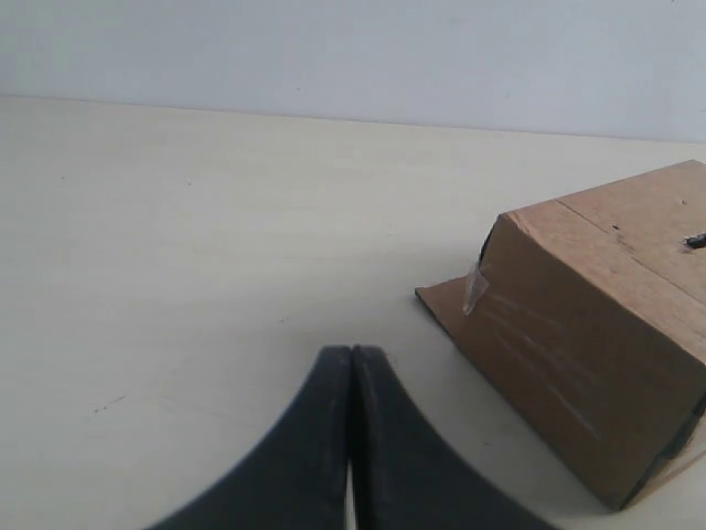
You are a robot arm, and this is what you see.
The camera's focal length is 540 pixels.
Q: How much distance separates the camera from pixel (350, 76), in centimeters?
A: 64.2
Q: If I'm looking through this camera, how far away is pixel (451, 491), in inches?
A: 2.6
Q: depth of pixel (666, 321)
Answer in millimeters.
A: 248
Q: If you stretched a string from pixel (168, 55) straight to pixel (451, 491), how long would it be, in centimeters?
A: 64.1
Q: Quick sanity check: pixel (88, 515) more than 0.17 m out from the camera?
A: Yep
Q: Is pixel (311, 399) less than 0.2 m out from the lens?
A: Yep
